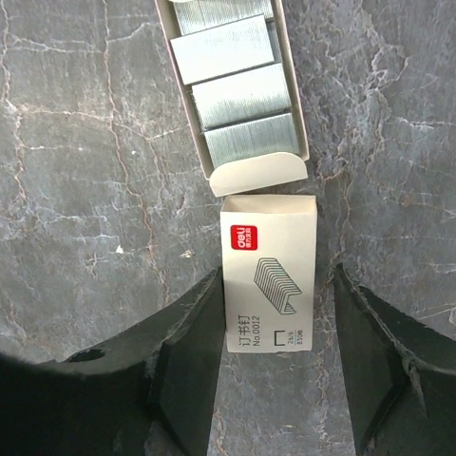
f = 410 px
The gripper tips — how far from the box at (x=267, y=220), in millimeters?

The box at (x=267, y=220) is located 31 millimeters from the end effector's fingertips.

